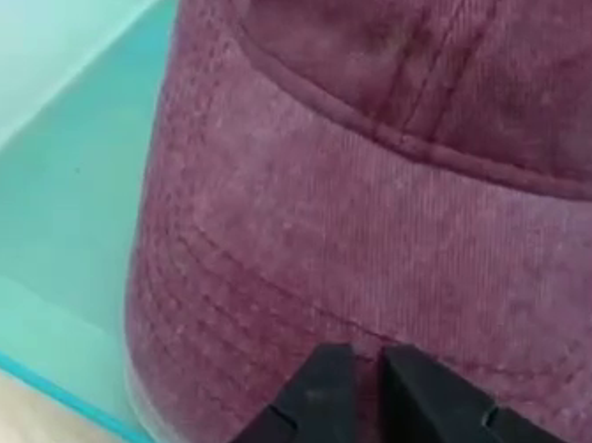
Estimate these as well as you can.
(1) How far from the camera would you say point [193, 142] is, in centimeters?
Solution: 11.8 cm
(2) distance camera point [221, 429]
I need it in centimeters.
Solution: 11.2 cm
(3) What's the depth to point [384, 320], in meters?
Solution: 0.109 m
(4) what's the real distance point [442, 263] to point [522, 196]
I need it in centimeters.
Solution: 2.0 cm
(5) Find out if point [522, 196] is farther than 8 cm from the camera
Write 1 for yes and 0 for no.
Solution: 1
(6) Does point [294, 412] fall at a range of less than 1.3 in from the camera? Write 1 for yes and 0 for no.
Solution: 0
